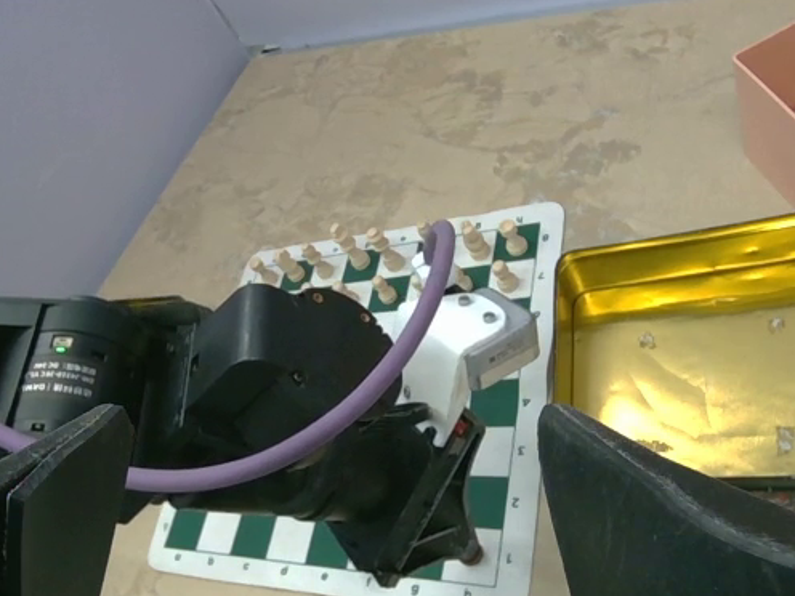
The shiny gold tin at pixel 720,351 sits 44.2 centimeters from the camera.
In the photo, the board at pixel 263,551 is found to the left of the gripper.
Only counting the approach direction, the board at pixel 263,551 is forward of the fingertip plane by 13.4 centimeters.
In the left-right direction, the shiny gold tin at pixel 720,351 is displaced from the claw by 24.5 centimeters to the right.
